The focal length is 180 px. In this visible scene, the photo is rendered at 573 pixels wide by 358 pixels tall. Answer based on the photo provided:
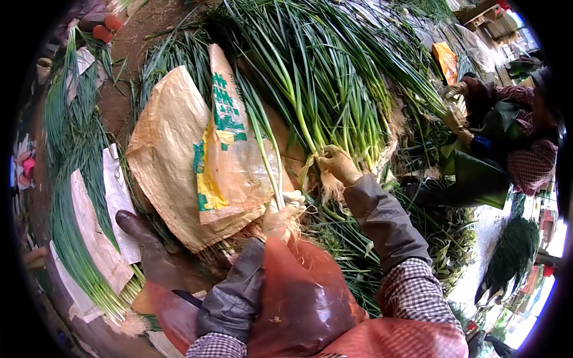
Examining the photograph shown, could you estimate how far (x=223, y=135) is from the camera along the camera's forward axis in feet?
1.348

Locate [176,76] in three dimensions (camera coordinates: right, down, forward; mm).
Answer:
(-351, -319, 414)

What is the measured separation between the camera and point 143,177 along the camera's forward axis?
43.6cm

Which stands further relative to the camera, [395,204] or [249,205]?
[249,205]

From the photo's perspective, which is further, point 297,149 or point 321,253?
point 297,149

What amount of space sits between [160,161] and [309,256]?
19.20 inches

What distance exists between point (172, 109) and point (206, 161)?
0.674 feet

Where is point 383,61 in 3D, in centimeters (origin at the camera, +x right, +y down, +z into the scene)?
(40.0, -51.5, 60.3)

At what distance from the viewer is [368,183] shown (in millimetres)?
383

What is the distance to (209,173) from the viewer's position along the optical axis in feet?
1.338

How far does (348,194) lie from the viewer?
413 millimetres

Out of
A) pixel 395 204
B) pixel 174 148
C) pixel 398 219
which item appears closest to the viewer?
pixel 398 219

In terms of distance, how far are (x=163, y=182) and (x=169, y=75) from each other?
1.096 ft

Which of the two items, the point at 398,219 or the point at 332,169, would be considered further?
the point at 332,169

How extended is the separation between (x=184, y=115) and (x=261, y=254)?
0.413m

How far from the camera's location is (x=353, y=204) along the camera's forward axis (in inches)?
15.80

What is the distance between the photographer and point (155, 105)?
0.384 m

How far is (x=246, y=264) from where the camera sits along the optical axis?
330 millimetres

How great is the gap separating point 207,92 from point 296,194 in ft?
1.332

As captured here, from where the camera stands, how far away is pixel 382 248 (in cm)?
32.5

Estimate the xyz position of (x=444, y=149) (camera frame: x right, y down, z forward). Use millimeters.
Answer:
(758, -152, 663)

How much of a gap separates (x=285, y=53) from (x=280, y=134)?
0.801 ft

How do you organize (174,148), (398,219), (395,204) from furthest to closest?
(174,148) → (395,204) → (398,219)
